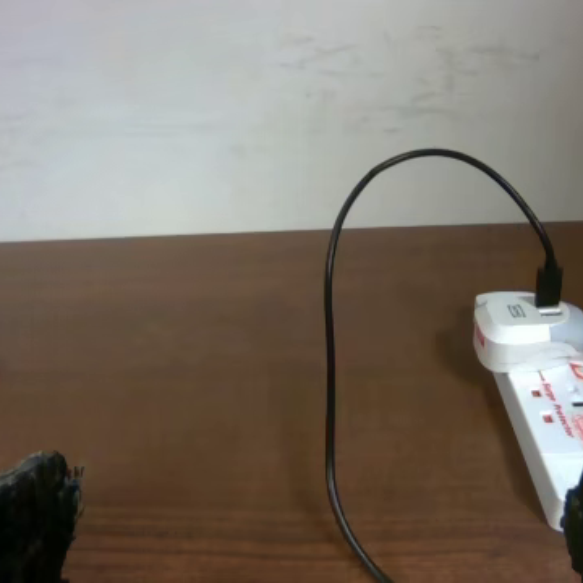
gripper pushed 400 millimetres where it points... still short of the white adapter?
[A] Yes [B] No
[B] No
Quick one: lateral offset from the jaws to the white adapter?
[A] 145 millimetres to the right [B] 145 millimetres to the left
[A] 145 millimetres to the right
